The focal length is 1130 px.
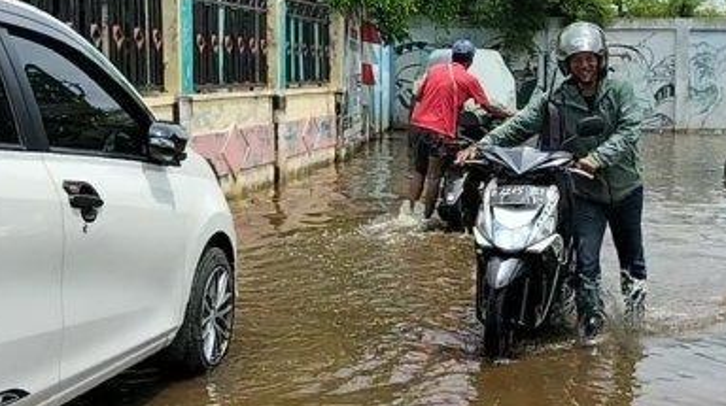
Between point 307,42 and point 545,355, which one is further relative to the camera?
point 307,42

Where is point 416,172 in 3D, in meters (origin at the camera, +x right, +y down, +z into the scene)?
(0.49, -0.27, 10.22)

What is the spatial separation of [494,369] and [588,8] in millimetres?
21142

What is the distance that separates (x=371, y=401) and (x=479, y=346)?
3.49ft

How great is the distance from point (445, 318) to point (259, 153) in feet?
22.4

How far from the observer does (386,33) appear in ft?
65.6

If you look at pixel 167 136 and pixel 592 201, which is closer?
pixel 167 136

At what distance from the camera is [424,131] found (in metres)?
9.75

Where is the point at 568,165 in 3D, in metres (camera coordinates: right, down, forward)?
(1.04, -0.19, 5.70)

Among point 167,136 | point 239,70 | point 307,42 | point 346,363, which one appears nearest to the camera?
point 167,136

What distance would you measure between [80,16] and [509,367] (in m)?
5.25

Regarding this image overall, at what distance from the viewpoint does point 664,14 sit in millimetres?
29807

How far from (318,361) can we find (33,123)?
221cm

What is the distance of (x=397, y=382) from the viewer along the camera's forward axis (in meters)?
5.37

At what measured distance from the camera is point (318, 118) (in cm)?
1595

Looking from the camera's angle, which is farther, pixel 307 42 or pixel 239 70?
pixel 307 42

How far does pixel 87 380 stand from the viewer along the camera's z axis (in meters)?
4.22

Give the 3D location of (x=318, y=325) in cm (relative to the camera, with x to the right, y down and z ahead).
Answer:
(-25, 70, 649)

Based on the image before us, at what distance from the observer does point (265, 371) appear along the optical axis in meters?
5.60

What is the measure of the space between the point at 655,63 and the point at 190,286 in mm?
22983

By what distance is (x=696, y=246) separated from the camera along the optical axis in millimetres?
9054

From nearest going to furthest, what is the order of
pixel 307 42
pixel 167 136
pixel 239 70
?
pixel 167 136 < pixel 239 70 < pixel 307 42

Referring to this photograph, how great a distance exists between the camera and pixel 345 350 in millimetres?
5963
